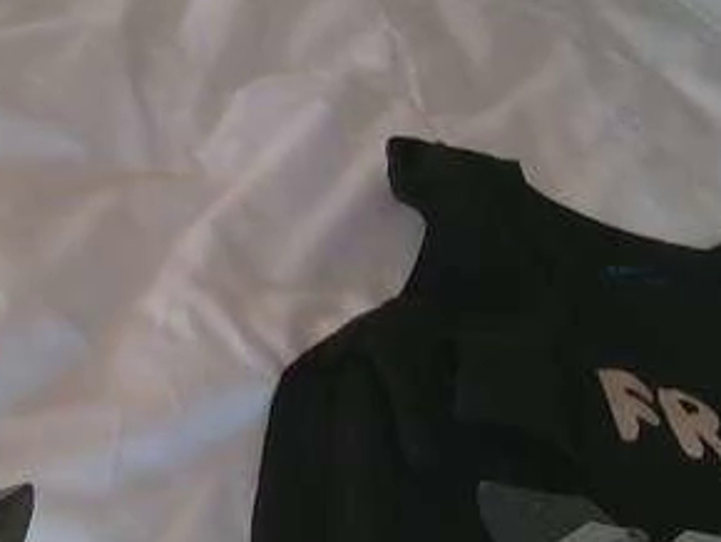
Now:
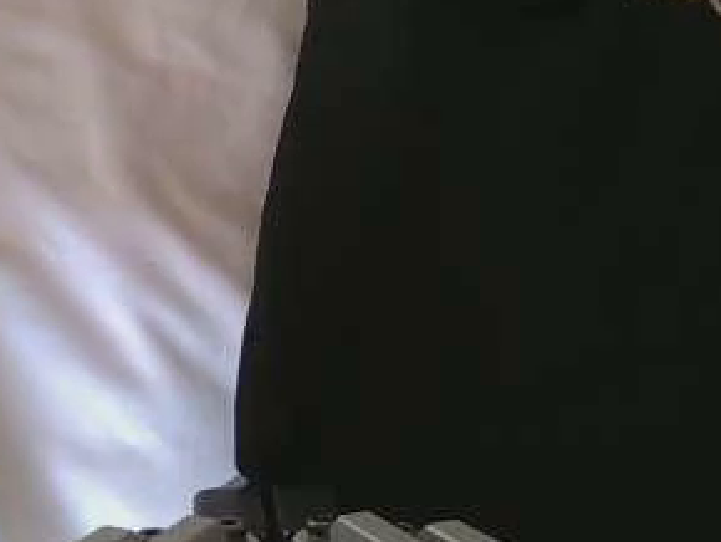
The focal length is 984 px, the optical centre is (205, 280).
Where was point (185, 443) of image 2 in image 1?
out of view
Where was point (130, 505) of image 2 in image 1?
out of view
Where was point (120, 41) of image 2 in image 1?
out of view
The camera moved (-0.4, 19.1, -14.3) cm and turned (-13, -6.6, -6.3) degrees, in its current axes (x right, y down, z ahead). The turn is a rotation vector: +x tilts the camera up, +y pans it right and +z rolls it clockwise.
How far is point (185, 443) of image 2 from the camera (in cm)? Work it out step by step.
Match in image 1: out of view, so can't triangulate
Depth by eye ≈ 29.8 cm
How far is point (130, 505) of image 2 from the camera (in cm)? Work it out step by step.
Match in image 1: out of view, so can't triangulate
Depth by eye ≈ 28.6 cm
